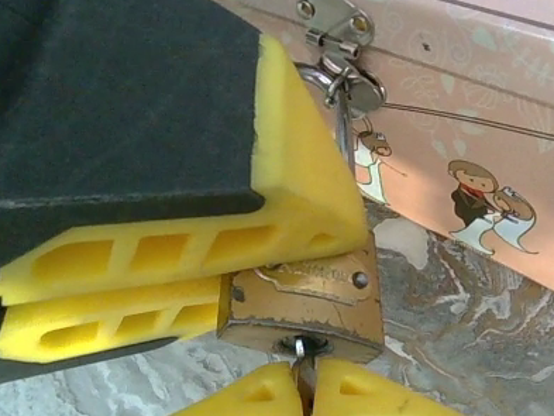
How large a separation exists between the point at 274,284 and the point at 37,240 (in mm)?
41

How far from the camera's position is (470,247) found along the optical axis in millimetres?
170

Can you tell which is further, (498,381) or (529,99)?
(498,381)

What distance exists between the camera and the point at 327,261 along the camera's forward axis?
3.96 inches

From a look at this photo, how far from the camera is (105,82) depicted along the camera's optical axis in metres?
0.07

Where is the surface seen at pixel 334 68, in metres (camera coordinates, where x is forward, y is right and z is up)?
(0.140, 0.015, 0.036)

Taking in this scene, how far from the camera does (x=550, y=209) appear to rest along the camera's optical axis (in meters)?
0.13

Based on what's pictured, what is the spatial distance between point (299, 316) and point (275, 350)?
14 mm

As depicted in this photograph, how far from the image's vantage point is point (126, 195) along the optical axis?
0.214 feet

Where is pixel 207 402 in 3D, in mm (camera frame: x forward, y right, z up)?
(79, -10, -27)

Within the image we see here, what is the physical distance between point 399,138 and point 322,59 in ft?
0.10

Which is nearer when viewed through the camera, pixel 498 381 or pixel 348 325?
pixel 348 325

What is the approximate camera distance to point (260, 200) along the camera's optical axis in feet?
0.25

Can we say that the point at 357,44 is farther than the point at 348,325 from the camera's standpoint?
Yes

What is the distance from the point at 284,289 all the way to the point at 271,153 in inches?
1.05

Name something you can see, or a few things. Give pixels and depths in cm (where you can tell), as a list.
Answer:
- key [300, 357]
- small brass padlock [303, 301]: 9.4 cm

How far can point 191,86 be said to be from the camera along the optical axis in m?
0.08

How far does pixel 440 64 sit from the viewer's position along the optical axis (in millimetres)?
121
